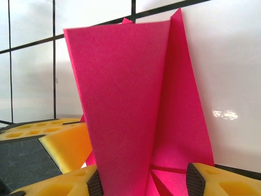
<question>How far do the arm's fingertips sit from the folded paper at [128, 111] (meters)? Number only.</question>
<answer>0.036</answer>
